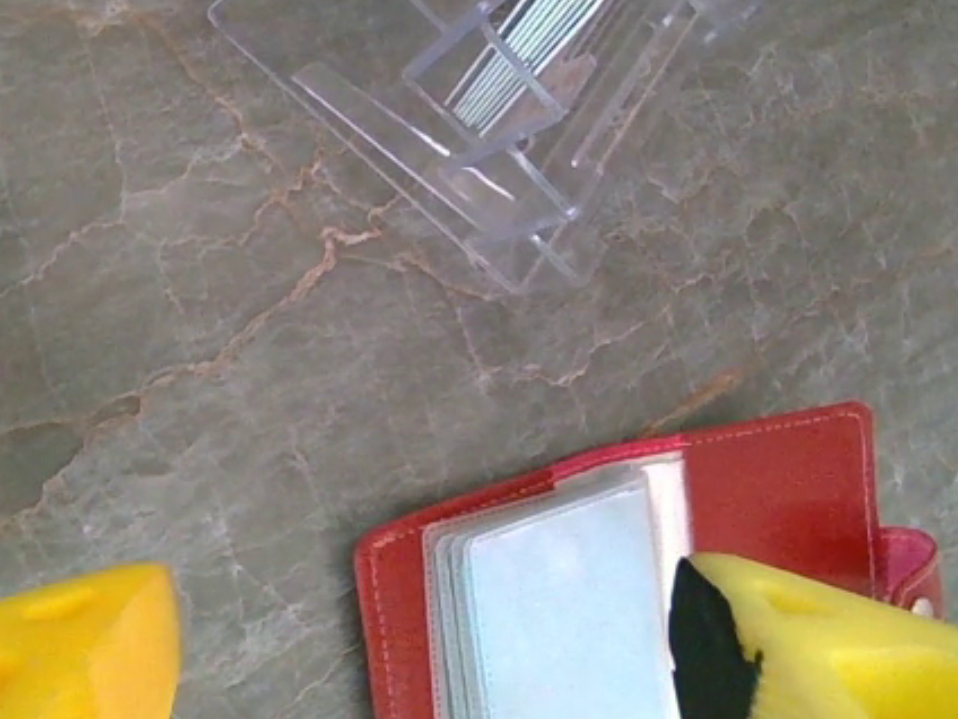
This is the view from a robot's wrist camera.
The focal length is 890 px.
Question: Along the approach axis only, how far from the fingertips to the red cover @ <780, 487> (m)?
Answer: Approx. 0.134 metres.

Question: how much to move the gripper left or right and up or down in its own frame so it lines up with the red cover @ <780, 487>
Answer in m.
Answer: Right 0.102 metres; down 0.093 metres.

